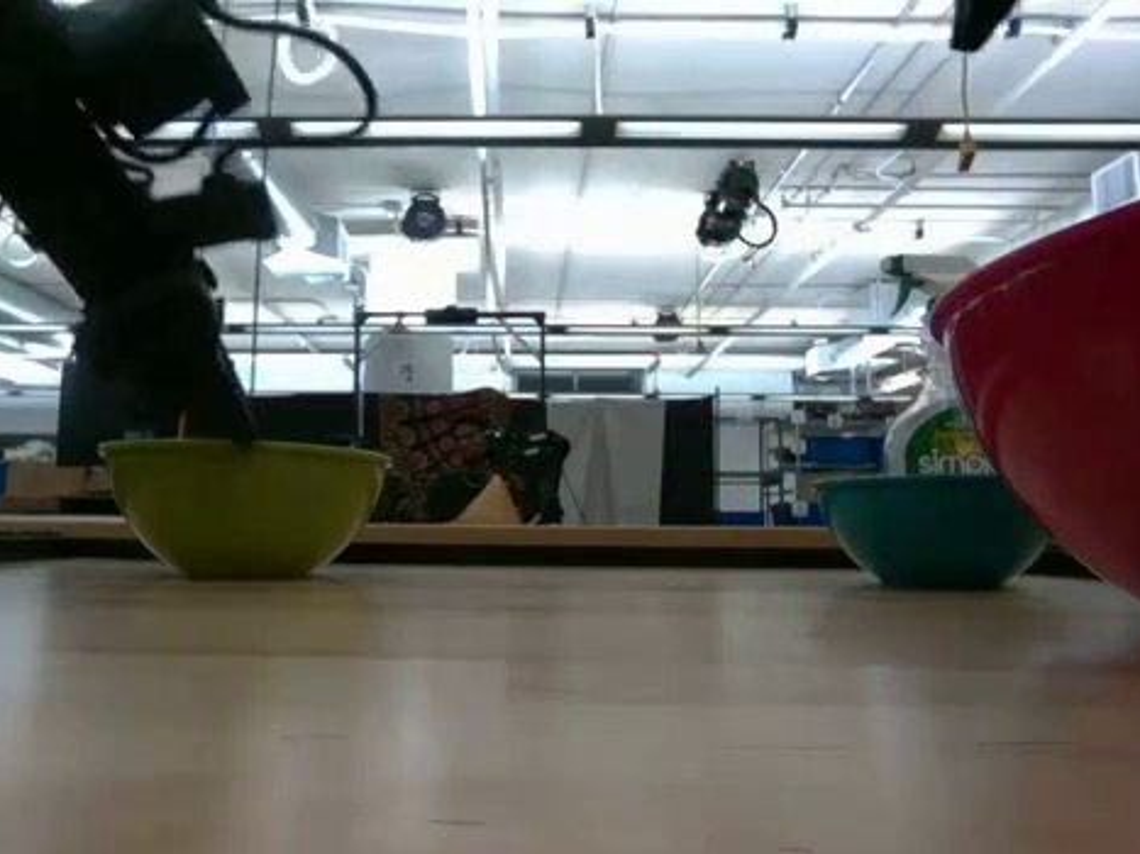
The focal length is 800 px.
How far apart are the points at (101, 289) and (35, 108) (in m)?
0.084
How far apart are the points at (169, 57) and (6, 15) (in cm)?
7.3
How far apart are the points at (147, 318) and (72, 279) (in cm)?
8.7
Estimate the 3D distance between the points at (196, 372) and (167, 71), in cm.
14.3
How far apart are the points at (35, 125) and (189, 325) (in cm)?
12.4
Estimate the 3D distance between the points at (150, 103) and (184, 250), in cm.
6.9
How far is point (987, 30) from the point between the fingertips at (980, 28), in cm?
1.5
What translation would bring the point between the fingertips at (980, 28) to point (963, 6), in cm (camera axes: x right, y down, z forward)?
0.1, -1.5, 1.2
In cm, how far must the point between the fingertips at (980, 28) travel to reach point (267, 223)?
32.3
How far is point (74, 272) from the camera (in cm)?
39.3
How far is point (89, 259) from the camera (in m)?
0.388
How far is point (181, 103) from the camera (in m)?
0.391
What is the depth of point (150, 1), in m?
0.367
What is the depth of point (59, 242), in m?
0.385
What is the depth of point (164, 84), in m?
0.378
